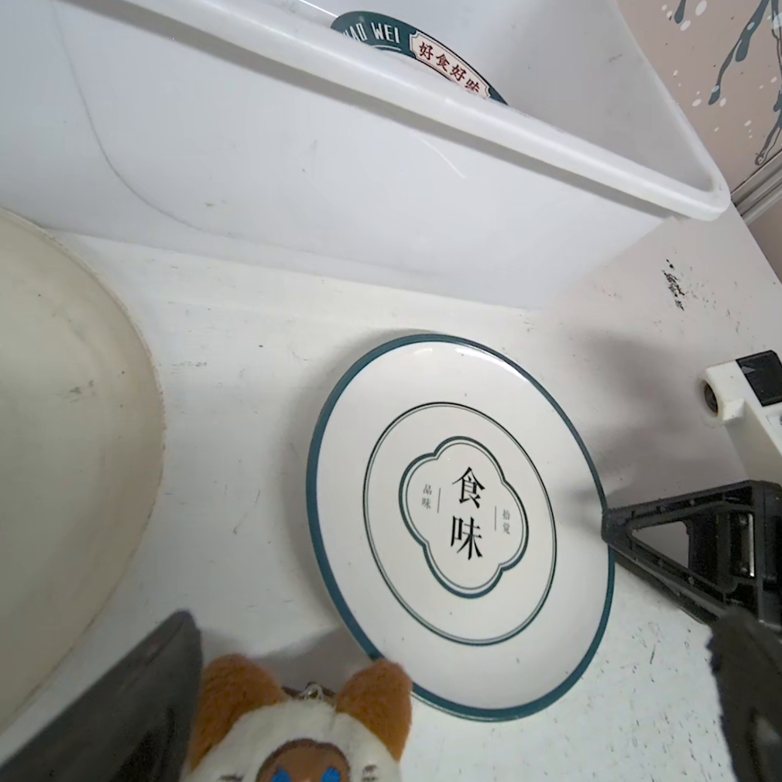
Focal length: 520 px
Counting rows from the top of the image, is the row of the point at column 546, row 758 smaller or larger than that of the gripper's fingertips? larger
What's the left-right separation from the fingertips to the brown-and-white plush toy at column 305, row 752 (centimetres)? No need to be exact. 5 centimetres left
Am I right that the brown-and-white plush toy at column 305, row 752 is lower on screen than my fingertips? yes
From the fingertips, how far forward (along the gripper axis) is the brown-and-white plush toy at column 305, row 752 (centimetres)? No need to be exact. 3 centimetres
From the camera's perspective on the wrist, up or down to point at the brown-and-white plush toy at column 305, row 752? down
